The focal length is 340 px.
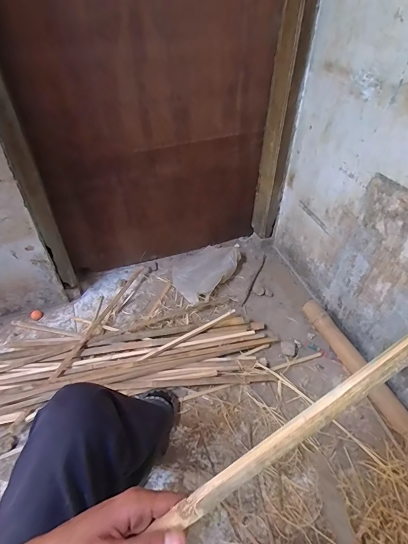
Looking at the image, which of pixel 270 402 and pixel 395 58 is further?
pixel 270 402

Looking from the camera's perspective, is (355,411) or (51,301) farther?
(51,301)

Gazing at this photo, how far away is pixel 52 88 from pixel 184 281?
766 millimetres

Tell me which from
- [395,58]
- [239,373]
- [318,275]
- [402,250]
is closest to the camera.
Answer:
[395,58]

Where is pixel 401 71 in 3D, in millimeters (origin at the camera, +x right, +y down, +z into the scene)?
(462, -469, 790)

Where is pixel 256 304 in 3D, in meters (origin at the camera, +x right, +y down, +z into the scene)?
(0.212, 0.131, 1.356)

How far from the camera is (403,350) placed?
261 millimetres

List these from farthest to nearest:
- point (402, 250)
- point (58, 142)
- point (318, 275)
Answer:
point (318, 275) > point (58, 142) > point (402, 250)

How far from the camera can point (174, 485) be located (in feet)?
2.980

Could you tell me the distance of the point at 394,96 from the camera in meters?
0.824

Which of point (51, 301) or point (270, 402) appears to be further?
point (51, 301)

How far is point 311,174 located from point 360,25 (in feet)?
1.420

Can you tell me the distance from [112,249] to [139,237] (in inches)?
4.79

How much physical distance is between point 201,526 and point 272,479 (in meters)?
0.218

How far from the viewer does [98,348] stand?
1.185m

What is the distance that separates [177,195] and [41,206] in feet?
1.708

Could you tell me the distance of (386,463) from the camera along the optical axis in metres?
0.909

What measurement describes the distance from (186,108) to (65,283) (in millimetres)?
796

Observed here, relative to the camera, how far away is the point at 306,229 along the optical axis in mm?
1321

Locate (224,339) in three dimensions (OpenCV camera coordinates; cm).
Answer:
(7.2, 23.7, 118.7)

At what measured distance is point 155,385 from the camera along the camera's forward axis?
42.32 inches

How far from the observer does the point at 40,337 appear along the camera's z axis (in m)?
1.266

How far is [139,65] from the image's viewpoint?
40.10 inches
